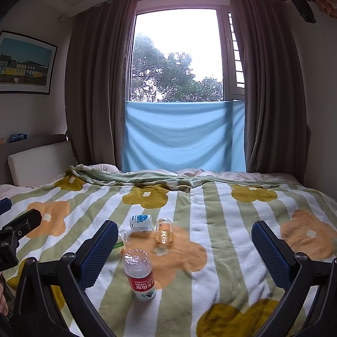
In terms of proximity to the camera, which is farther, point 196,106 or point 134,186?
point 196,106

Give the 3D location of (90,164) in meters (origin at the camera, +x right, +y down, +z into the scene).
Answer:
(-0.703, -0.041, 1.313)

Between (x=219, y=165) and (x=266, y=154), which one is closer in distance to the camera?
(x=266, y=154)

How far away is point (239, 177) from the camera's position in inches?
40.57

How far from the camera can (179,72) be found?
124.6 cm

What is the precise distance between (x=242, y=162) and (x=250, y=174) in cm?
26.8

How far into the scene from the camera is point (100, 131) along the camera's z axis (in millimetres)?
1183

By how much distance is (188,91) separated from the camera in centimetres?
128.3

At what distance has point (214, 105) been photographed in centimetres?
124.8

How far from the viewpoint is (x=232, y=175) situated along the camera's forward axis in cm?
106.4

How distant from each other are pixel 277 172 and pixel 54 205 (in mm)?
1565

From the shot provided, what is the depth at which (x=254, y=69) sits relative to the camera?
943 millimetres

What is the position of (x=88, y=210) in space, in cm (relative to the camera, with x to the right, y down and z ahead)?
(-38.6, 19.5, 67.3)

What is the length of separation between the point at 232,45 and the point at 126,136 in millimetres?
1325

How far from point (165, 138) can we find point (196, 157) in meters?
0.32

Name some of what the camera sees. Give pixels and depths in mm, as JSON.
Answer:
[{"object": "blue cloth", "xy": [183, 136], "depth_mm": 1340}]

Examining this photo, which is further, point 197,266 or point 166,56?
point 166,56

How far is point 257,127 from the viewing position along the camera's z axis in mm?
1061
